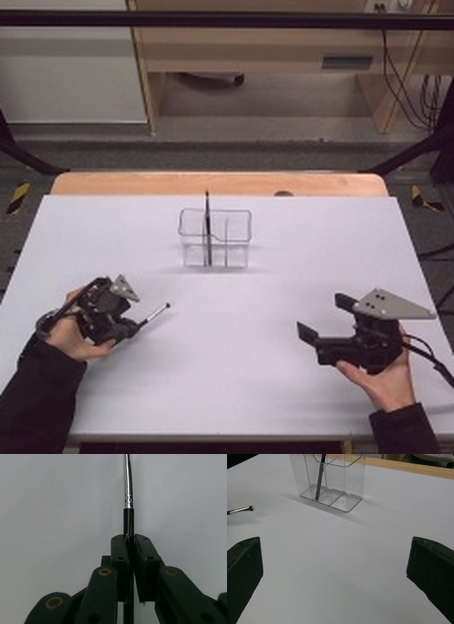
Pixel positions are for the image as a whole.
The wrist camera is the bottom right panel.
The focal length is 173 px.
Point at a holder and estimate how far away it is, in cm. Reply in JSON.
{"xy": [330, 474], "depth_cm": 27.7}
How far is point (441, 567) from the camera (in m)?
0.074
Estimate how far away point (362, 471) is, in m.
0.292
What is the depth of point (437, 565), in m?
0.076
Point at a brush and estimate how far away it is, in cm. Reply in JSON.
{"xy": [237, 511], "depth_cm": 32.9}
